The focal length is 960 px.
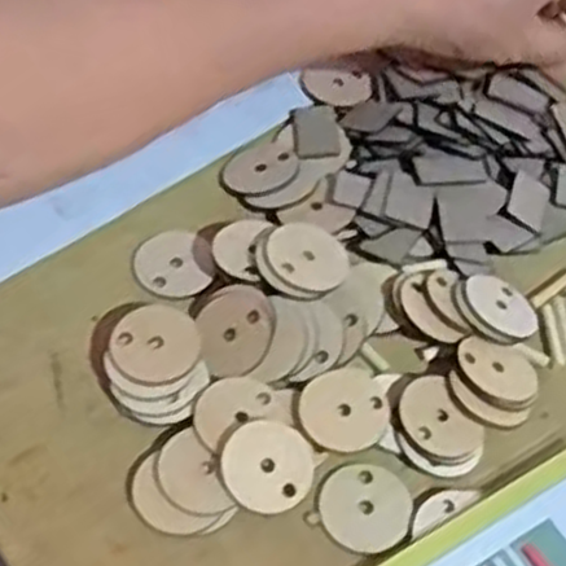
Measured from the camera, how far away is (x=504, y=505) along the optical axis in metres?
0.356

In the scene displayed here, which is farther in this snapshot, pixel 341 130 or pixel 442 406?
pixel 341 130

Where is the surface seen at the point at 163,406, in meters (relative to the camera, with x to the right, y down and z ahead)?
(-0.046, 0.047, 0.370)

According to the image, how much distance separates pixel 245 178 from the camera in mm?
443

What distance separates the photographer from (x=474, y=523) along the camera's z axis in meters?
0.352

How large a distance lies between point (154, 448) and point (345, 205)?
13.6 cm

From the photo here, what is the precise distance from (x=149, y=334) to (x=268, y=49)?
11.9 cm

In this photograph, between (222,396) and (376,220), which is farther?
(376,220)

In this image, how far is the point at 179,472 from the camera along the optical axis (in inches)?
14.09

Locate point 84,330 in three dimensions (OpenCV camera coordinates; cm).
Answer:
(-8.1, 2.0, 39.8)

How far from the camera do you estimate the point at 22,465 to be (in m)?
0.364

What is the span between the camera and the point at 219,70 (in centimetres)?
36.1

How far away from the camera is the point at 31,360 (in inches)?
15.31

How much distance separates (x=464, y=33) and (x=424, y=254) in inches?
3.77

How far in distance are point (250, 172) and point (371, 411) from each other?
0.432ft

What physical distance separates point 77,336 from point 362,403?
0.120 meters

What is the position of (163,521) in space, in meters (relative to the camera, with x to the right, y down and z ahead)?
(-0.044, 0.087, 0.352)

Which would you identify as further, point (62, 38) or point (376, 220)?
point (376, 220)

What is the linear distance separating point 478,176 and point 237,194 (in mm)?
110

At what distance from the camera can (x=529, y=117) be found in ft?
1.532

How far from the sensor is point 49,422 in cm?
37.4

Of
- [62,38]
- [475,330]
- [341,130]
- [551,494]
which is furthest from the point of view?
[341,130]

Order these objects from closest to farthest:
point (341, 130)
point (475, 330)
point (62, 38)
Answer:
point (62, 38) < point (475, 330) < point (341, 130)
